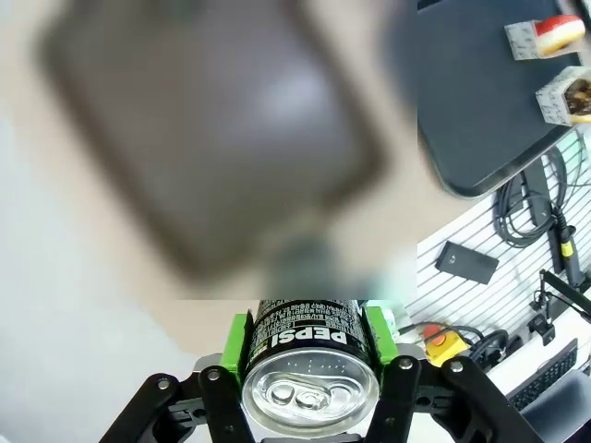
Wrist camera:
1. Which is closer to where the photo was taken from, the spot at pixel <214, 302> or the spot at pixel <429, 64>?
spot at pixel <429, 64>
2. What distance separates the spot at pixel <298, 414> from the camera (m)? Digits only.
0.108
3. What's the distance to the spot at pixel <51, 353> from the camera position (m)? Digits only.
0.452
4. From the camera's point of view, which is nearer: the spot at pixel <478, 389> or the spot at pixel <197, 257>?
spot at pixel <478, 389>
